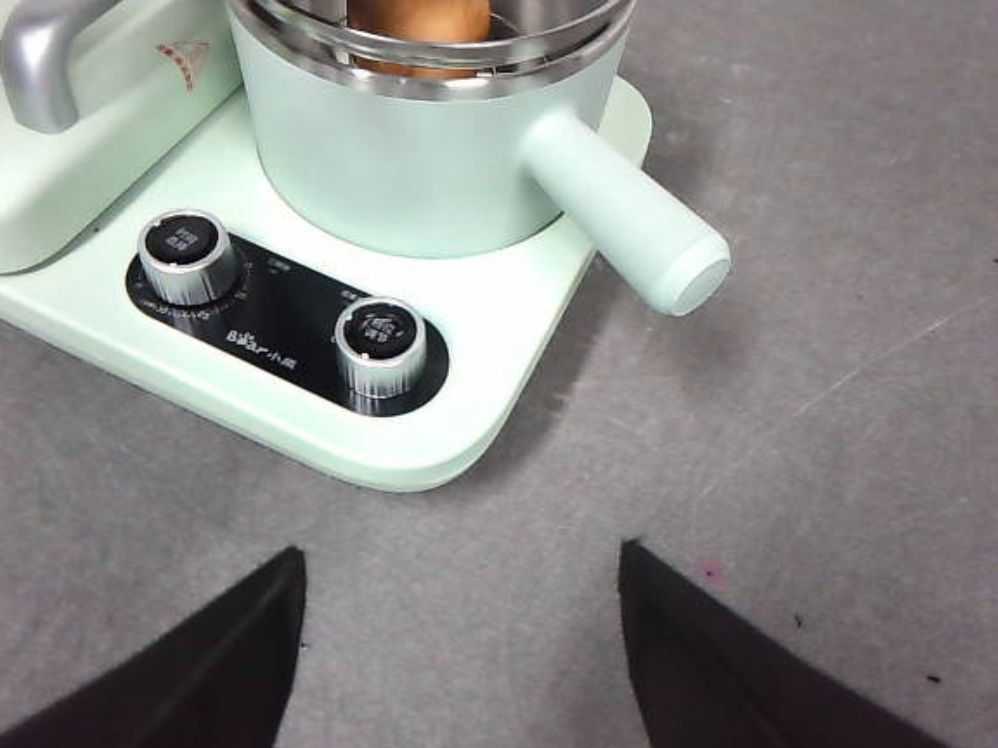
What two moves in the plane normal to the approach direction would put the TCP in line with the pot at x=414, y=144?
0.7 inches to the left, then 2.0 inches up.
As viewed from the wrist camera, by how much is the orange-brown potato at x=416, y=2 above or below the gripper's line?
3.9 inches up.
In the photo, does the orange-brown potato at x=416, y=2 appear to the left of the hand? (Y/N)
Y.
After a 4 inches push forward along its pointing axis, is the end effector still shy of the orange-brown potato at x=416, y=2? (Y/N)
Y.
